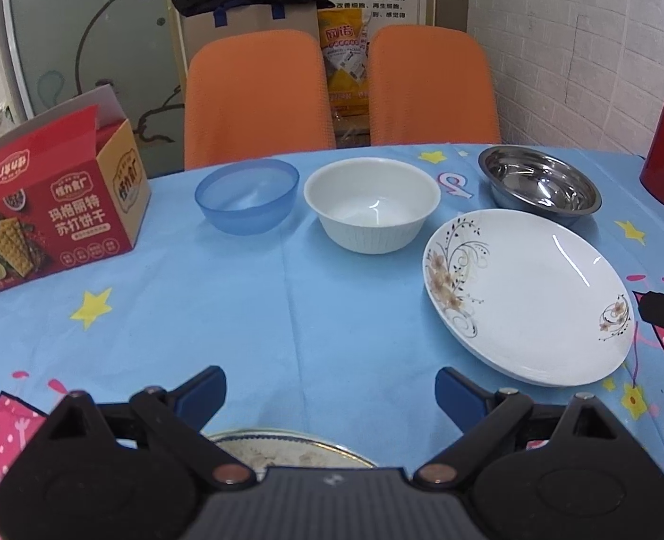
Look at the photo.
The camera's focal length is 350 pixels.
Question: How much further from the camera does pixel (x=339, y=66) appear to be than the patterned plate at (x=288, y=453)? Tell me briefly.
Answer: Looks like 878 mm.

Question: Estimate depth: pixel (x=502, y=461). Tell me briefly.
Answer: Looks like 57 mm.

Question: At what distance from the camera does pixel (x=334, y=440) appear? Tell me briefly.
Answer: I'd estimate 183 mm.

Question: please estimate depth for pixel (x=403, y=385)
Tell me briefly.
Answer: Somewhere near 208 mm.

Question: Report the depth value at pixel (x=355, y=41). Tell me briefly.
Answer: 1021 mm from the camera.

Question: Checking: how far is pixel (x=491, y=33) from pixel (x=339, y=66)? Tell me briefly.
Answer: Just about 546 mm.

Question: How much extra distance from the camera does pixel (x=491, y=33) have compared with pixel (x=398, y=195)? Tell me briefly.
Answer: 585 mm farther.

